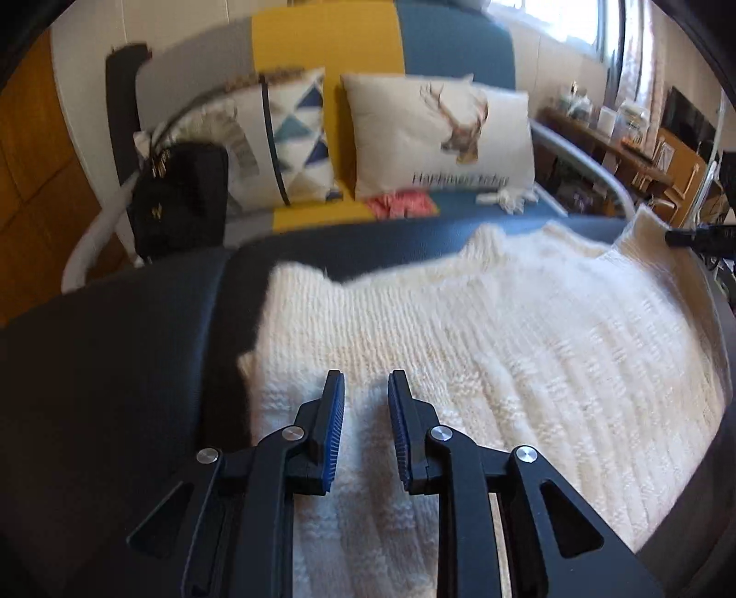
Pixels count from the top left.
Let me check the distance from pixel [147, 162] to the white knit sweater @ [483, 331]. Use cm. 74.1 cm
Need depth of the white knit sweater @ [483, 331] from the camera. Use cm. 15.9 cm
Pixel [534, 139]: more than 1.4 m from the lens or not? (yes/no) no
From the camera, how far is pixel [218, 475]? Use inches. 2.4 in
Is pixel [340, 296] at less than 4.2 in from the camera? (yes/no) no
